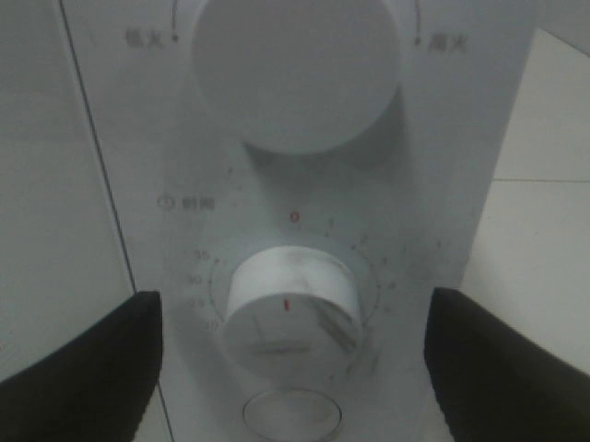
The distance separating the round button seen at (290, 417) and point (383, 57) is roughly 0.136 meters.
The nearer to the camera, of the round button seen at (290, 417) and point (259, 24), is point (259, 24).
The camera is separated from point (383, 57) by 0.079 meters.
